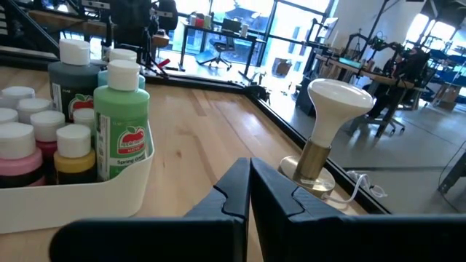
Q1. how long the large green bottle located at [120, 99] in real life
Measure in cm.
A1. 10.8

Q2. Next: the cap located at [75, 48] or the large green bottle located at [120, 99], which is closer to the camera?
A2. large green bottle

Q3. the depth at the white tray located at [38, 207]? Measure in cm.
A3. 21.6

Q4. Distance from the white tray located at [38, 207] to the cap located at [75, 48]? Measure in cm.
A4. 15.9

